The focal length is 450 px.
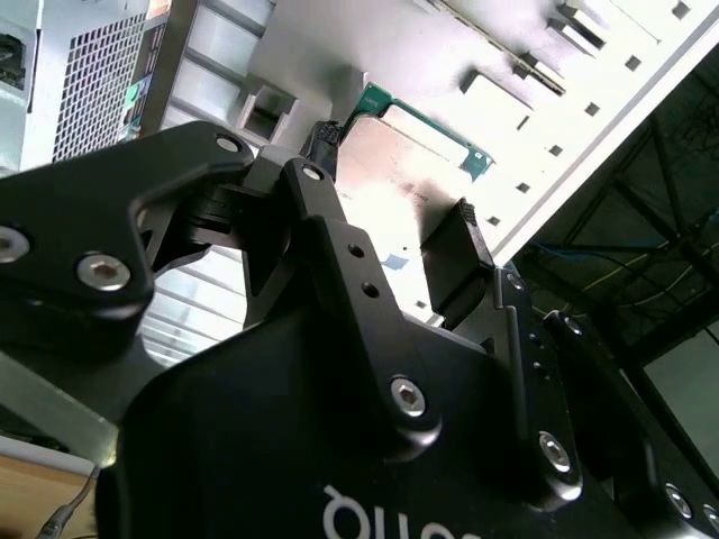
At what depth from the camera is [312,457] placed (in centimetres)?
6.2

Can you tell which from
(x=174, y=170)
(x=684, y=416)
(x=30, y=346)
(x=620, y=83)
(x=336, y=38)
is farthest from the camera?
(x=684, y=416)

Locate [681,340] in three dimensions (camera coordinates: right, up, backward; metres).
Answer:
(0.878, -0.197, -1.191)

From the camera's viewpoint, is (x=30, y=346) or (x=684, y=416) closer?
(x=30, y=346)

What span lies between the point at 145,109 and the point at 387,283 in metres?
0.32

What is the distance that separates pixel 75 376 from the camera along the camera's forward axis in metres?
0.06

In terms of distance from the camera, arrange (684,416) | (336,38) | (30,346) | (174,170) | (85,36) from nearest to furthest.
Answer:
(30,346)
(174,170)
(85,36)
(336,38)
(684,416)

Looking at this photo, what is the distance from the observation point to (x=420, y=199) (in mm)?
149

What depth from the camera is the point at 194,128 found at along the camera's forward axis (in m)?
0.10

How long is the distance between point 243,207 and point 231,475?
6.7 centimetres

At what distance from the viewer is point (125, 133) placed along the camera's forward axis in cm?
31.6

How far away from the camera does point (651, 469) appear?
94 mm

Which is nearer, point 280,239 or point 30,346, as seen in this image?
point 30,346

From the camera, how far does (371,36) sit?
313mm

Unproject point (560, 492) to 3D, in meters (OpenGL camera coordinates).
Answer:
(0.033, -0.036, -0.071)

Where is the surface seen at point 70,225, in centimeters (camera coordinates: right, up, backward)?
(-4.3, 0.7, -6.7)

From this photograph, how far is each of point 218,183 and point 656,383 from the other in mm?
1492

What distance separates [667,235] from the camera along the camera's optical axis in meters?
1.05

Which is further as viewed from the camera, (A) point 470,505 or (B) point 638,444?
(B) point 638,444

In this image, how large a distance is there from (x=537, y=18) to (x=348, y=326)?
0.32m

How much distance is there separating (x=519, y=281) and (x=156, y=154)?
99mm

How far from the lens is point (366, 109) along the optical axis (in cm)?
13.8

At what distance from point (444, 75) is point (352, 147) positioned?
0.23m
